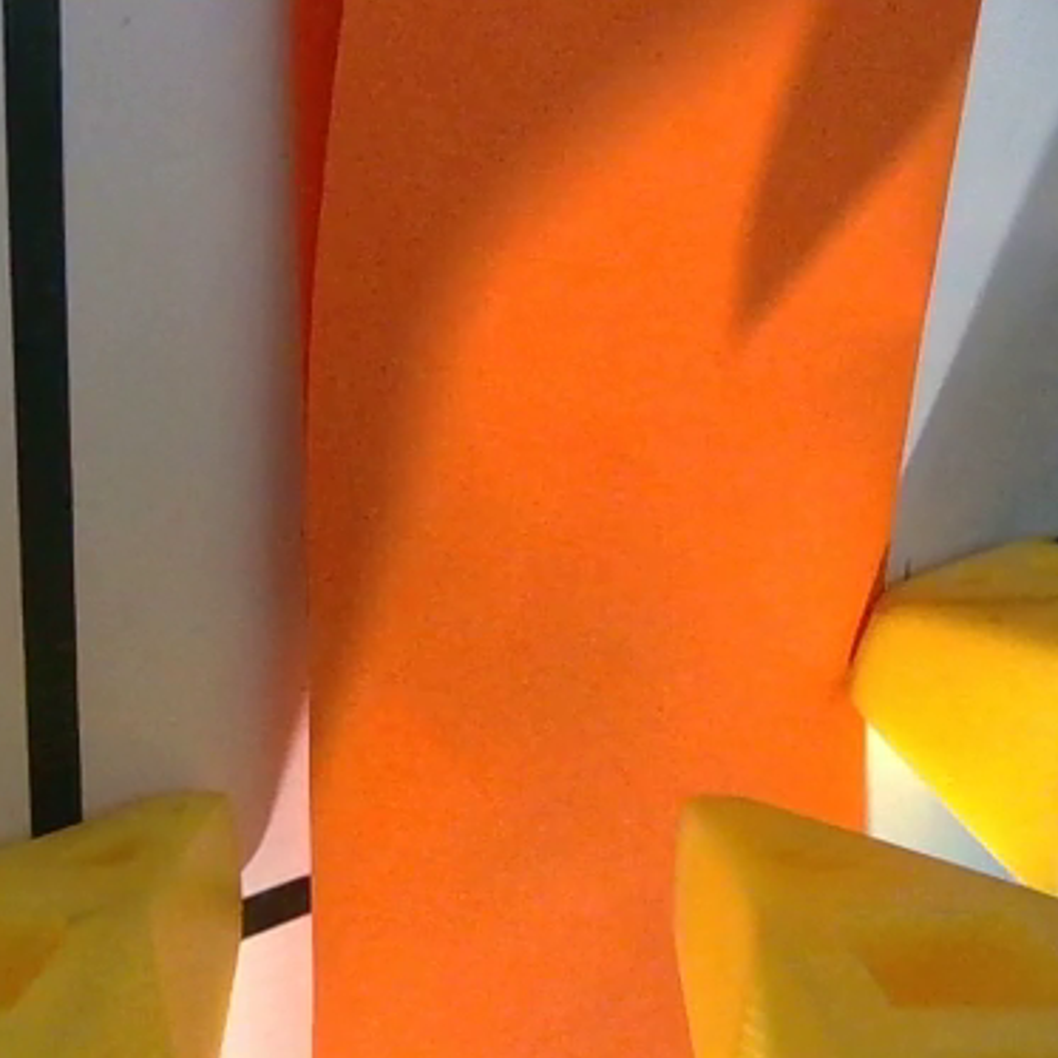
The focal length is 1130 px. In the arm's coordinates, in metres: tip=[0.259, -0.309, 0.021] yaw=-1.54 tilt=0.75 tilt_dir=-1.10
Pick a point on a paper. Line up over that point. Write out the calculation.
Paper: at (608, 463)
Where the gripper would land: (373, 803)
Gap right in the image ≈ 0.029 m
Gap up in the image ≈ 0.028 m
Image right, in the arm's axes = (cos(yaw), sin(yaw)) = (cos(-1.54), sin(-1.54)) = (0.031, -1.000)
Image up, in the arm's axes = (-sin(yaw), cos(yaw)) = (1.000, 0.031)
Move = gap right × image right + gap up × image up = 0.029 × (0.031, -1.000) + 0.028 × (1.000, 0.031) = (0.029, -0.028) m
New position = tip + move = (0.259, -0.309) + (0.029, -0.028) = (0.288, -0.337) m
Distance to move = √(0.029² + (-0.028)²) = 0.040 m
Lined up before moving (within 0.02 m)? 0.040 ≥ 0.02, so no
